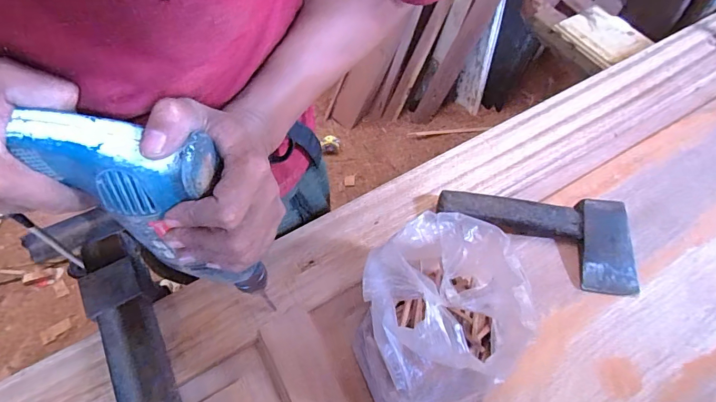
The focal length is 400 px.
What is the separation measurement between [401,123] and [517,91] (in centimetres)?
50.1

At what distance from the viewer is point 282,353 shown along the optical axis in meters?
0.46

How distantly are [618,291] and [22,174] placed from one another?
587 millimetres

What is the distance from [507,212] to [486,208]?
0.03 m

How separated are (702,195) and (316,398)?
58.4cm

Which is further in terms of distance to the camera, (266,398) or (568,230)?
(568,230)

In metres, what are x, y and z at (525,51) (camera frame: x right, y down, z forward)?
(0.676, -0.604, 1.629)

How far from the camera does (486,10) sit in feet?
4.86

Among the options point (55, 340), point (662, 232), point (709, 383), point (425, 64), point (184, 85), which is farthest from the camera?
point (425, 64)

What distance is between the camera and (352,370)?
0.46m

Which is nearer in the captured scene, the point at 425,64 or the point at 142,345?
the point at 142,345

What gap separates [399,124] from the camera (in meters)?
1.68

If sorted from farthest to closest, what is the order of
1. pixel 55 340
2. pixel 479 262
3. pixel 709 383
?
pixel 55 340
pixel 709 383
pixel 479 262

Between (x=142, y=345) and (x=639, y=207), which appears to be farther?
(x=639, y=207)

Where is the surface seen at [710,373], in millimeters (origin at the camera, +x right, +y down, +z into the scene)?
(394, 193, 451)

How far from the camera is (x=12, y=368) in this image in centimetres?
126.1

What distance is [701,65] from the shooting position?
687 mm

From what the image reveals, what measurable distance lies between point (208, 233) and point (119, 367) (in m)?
0.29

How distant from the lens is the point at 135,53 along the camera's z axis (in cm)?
22.0

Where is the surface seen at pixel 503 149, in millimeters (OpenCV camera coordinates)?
(215, -76, 598)

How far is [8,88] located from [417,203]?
43.3 cm

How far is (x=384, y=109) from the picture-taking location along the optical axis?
1696 millimetres

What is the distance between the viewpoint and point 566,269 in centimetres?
50.9
